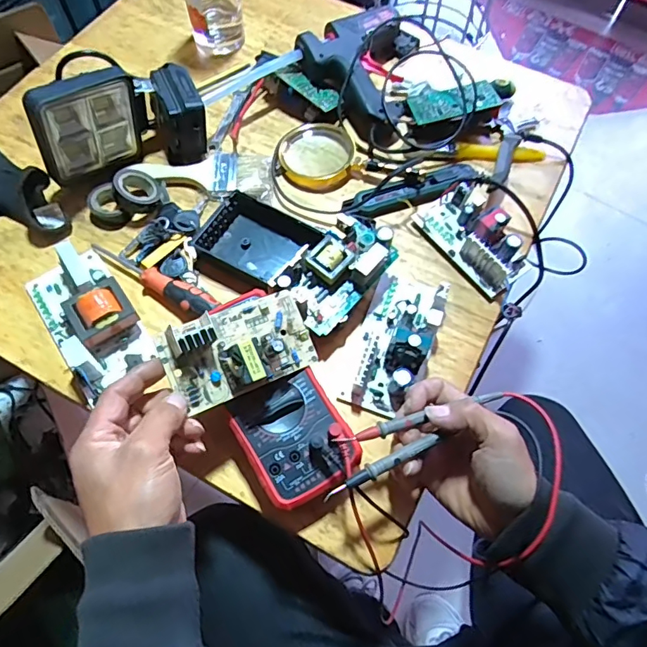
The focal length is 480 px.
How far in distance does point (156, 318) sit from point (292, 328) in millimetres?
158

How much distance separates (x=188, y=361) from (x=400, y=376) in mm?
184

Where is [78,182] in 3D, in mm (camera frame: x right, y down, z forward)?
(-283, -164, 559)

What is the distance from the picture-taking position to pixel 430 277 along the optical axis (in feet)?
1.706

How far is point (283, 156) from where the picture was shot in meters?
0.566

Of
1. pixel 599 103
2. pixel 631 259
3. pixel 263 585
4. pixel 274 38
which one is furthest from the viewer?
pixel 599 103

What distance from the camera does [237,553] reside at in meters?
0.466

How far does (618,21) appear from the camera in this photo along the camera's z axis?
4.963 feet

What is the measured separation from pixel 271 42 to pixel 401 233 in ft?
1.150

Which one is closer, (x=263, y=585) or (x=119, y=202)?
(x=263, y=585)

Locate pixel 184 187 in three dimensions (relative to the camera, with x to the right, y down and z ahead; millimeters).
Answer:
(-160, -157, 557)

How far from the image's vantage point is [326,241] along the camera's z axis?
472 millimetres

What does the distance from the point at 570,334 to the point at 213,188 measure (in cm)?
99.0

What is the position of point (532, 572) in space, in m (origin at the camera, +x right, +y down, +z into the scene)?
(0.158, 0.189, 0.367)

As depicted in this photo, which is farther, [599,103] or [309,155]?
[599,103]

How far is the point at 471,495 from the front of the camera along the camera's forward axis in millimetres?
388

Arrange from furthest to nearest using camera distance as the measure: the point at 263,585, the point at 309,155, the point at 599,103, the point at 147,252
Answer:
the point at 599,103 → the point at 309,155 → the point at 147,252 → the point at 263,585

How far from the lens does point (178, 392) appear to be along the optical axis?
375 millimetres

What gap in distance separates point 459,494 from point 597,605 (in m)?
0.114

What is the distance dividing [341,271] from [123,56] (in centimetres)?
46.1

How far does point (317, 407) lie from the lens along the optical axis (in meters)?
0.413

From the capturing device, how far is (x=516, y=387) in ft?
3.615

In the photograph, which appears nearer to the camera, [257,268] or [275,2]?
[257,268]
